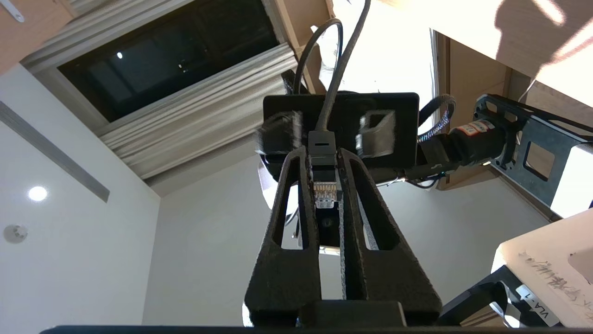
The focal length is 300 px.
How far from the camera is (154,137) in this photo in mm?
2566

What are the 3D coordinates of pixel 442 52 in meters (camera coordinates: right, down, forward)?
(0.623, -0.497, 1.286)

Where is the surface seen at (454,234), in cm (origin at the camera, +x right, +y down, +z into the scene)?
(93.5, 39.9, 178.5)

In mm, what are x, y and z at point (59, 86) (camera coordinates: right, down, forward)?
(-1845, -635, 2309)

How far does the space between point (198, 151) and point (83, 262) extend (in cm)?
121.9

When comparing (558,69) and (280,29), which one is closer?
(558,69)

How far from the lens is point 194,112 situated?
2.508 m

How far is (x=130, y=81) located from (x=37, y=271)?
1.574 meters

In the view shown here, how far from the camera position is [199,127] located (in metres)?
2.596

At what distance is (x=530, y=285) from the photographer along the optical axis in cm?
29.6

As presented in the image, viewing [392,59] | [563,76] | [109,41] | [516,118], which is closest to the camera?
[563,76]

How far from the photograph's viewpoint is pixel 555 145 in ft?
1.553

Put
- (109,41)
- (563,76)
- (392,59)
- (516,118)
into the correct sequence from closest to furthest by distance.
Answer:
(563,76) < (516,118) < (392,59) < (109,41)

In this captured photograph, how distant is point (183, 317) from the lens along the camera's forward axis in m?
2.008

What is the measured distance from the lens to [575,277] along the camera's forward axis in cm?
29.4

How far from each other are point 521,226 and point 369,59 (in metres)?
1.354

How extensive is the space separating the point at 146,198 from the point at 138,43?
1.306m

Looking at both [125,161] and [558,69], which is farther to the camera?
[125,161]

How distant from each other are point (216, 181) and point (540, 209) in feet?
8.030

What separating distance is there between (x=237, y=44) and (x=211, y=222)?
1500 mm

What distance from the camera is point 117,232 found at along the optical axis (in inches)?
86.61

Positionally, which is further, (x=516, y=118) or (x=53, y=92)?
(x=53, y=92)

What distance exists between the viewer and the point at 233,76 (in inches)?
94.70
